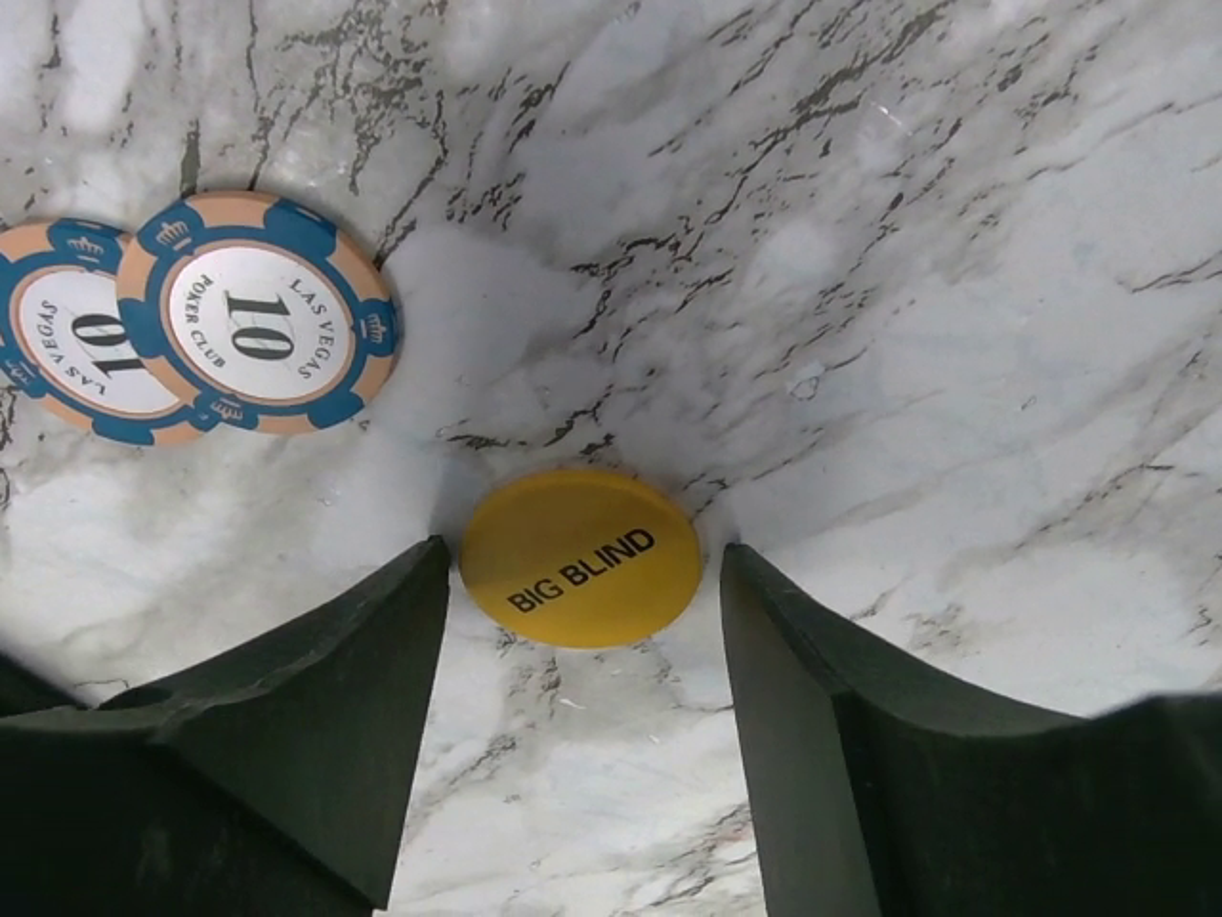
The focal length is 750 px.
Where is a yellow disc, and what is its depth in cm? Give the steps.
Position in the image: (579, 558)
Edges: (461, 558), (699, 558)
Apparent size = 699 - 461 = 238 px
Real size ≈ 4.7 cm
Depth = focal length · real size / apparent size = 750 · 4.7 / 238 = 14.8 cm
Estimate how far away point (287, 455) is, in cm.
13.6
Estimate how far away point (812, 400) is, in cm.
12.7
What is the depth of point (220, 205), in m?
0.104
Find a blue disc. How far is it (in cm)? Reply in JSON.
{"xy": [256, 310], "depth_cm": 11.5}
